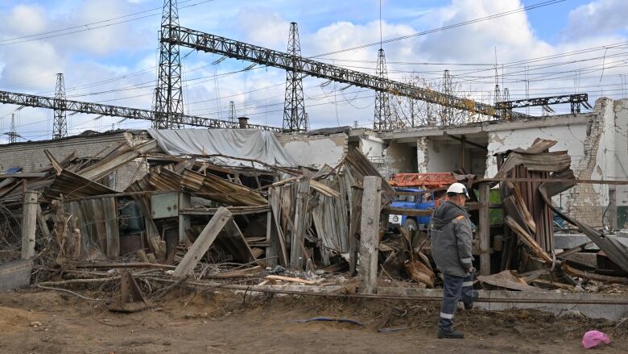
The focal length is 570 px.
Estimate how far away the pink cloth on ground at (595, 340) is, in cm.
580.9
